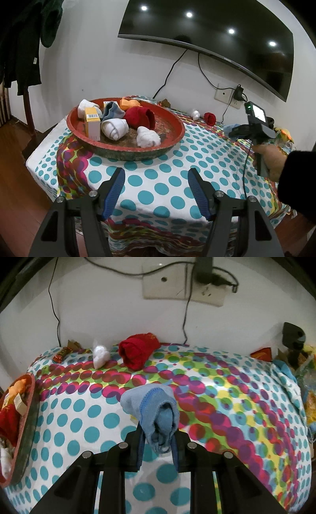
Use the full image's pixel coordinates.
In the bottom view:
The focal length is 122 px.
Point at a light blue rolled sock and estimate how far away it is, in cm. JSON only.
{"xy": [156, 413], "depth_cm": 7.9}
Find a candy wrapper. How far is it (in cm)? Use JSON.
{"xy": [62, 354], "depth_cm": 26.6}
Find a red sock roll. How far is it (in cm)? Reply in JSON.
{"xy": [137, 352], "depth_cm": 20.3}
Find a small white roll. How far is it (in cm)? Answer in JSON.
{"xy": [100, 356], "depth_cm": 21.6}
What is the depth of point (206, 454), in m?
0.067
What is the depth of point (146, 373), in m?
0.220
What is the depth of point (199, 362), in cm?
24.1
